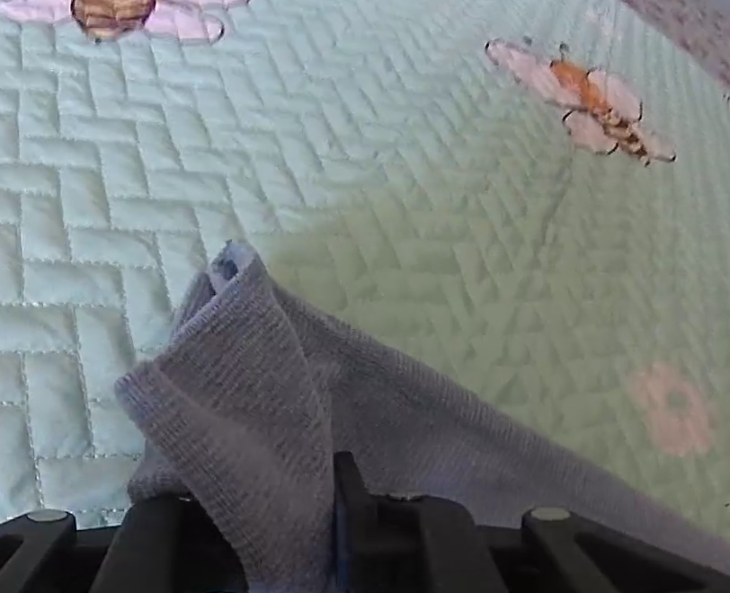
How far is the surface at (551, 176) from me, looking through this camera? Roughly 35.6 cm.
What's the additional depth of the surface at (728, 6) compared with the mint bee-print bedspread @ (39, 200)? By about 177.4 cm.
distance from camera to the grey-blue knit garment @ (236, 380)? 12.6 cm or so.
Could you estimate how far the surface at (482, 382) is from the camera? The camera is 23.5 cm from the surface at (482, 382).
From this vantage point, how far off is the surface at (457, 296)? Around 25.9 cm.
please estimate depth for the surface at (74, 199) About 20.5 cm from the camera.
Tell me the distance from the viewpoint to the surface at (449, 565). Its depth is about 8.3 cm.
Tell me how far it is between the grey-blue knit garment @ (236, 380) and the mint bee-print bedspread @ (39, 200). They're about 11.7 cm apart.
